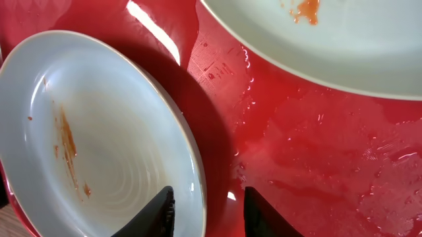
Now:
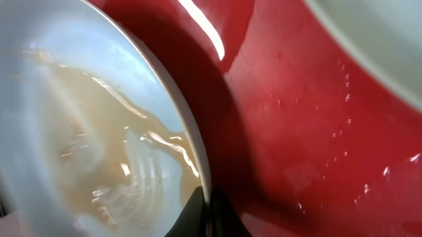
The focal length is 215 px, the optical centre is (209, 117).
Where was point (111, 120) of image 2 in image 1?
[86, 109]
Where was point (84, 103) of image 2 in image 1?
[59, 98]
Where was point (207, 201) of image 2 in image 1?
on the gripper
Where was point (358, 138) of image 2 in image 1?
[258, 90]
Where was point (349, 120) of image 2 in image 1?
[251, 79]
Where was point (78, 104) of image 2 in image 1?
[53, 100]
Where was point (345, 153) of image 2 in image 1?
[253, 101]
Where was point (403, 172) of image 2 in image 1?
[283, 106]
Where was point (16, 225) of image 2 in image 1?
out of view
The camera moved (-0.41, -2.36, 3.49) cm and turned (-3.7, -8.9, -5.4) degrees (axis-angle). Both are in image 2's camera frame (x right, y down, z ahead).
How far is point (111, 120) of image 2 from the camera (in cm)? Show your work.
In image 1: (86, 109)
Lens distortion: small
Corrected for the turn = (86, 109) rotated by (3.7, 8.9, 5.4) degrees = (128, 87)
Parallax in y = 87 − 120 = -33 px
Pixels from centre = 87 − 117 = -30 px
Depth = (focal length × move down − pixels from centre × move ahead) / parallax = (215 × (-2.36) − (-30) × 3.49) / (-33) = (-507.4 − (-104.7)) / (-33) = -402.7 / (-33) = 12.2 cm
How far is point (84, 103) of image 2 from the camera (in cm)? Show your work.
In image 1: (59, 98)
Lens distortion: small
Corrected for the turn = (59, 98) rotated by (3.7, 8.9, 5.4) degrees = (106, 75)
Parallax in y = 75 − 103 = -28 px
Pixels from centre = 75 − 117 = -42 px
Depth = (focal length × move down − pixels from centre × move ahead) / parallax = (215 × (-2.36) − (-42) × 3.49) / (-28) = (-507.4 − (-146.58)) / (-28) = -360.82 / (-28) = 12.9 cm
